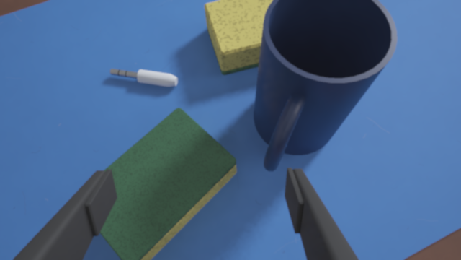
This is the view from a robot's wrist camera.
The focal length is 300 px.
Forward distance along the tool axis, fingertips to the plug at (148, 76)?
The plug at (148, 76): 7.3 inches.

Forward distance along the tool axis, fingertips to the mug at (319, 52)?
The mug at (319, 52): 5.9 inches.

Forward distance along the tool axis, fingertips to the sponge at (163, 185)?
The sponge at (163, 185): 3.4 inches.

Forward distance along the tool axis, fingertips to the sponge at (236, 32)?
The sponge at (236, 32): 7.5 inches.

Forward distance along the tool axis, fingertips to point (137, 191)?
Point (137, 191): 3.3 inches.

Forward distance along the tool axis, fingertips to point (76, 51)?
Point (76, 51): 8.9 inches.

